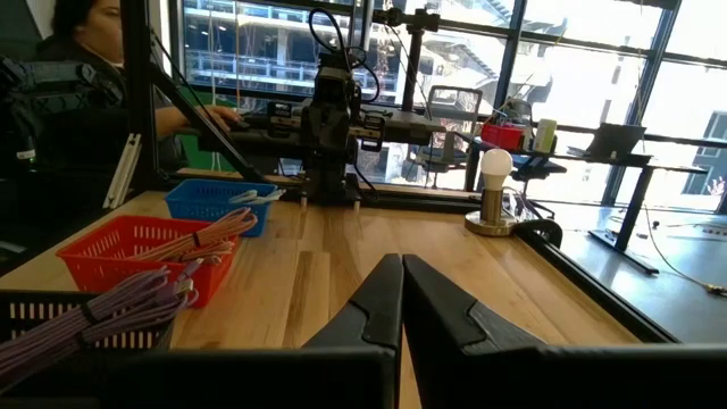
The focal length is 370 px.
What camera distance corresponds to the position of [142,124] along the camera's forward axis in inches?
26.64

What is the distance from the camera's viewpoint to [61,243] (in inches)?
19.08

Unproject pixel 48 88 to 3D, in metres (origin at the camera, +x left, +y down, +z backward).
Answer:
(0.611, -0.222, -0.689)

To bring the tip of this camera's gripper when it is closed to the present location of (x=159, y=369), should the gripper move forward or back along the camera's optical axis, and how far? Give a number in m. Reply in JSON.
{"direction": "back", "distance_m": 0.074}

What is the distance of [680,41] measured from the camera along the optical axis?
3539 millimetres

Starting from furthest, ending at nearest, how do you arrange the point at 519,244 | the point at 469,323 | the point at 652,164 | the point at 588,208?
the point at 588,208
the point at 652,164
the point at 519,244
the point at 469,323

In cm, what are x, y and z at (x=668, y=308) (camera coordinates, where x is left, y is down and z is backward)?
(-180.7, 62.8, -220.6)

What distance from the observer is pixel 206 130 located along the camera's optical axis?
70.6 centimetres

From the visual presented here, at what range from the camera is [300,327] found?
0.38 metres

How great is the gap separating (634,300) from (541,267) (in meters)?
2.23

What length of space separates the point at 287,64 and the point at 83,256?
3.33 meters

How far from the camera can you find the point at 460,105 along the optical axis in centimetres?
344.1

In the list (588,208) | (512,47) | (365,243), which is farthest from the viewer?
(588,208)

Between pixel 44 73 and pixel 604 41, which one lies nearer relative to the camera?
pixel 44 73

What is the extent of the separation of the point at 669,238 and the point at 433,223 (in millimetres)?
3793

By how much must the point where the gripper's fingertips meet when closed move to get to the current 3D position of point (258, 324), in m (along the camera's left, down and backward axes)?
(0.127, 0.105, -0.271)

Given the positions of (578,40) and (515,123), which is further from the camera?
(578,40)

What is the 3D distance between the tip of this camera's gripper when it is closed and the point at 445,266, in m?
0.47

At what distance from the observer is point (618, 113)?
3.69 meters

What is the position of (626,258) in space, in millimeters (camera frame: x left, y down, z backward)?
(-2015, 421, -2868)

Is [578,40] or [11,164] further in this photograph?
[578,40]

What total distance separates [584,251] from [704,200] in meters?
2.19

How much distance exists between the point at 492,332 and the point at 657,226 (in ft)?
14.81

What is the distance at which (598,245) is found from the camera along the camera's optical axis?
10.098ft

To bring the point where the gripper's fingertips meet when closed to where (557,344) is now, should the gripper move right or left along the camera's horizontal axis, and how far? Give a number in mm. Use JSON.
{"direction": "right", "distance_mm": 195}

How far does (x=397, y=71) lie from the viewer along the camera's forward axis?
3447 millimetres

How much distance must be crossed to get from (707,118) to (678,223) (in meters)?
1.13
